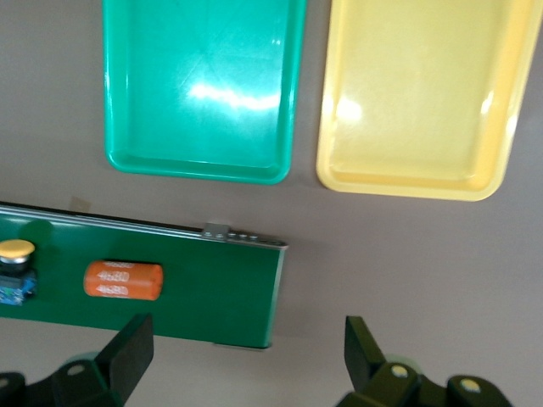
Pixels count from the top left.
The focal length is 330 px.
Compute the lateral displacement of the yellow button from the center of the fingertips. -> 31.9 cm to the left
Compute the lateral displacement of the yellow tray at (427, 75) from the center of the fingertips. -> 22.6 cm to the right
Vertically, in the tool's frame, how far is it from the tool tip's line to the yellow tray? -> 20.4 cm up
